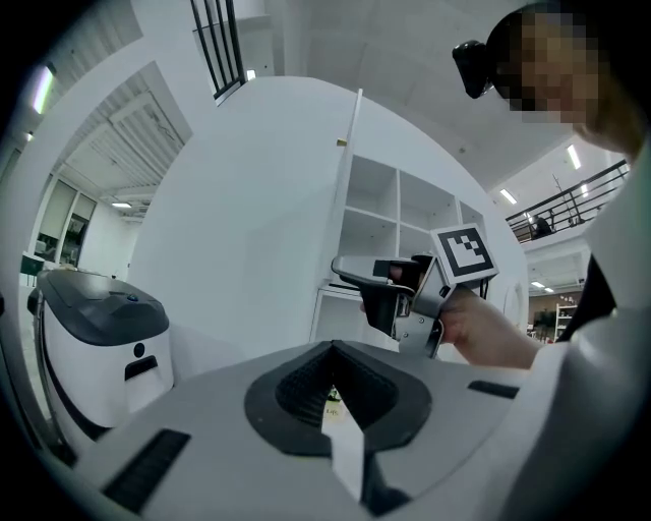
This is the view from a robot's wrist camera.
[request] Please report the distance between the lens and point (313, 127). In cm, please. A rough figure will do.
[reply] 96
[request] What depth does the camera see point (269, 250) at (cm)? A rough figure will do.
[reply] 73
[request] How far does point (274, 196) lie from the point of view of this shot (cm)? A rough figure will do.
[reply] 79
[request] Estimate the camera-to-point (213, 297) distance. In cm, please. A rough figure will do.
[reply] 65
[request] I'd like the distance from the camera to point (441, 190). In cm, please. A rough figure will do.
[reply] 70
